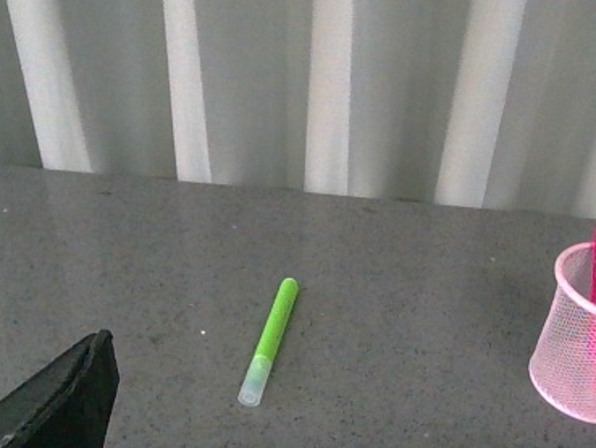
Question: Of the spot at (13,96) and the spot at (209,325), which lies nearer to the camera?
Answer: spot at (209,325)

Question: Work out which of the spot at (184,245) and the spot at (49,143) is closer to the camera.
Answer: spot at (184,245)

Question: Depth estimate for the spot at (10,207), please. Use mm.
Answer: 667

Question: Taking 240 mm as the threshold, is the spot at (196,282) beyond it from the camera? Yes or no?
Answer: yes

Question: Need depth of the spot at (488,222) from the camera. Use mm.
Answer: 678

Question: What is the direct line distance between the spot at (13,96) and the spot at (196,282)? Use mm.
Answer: 339

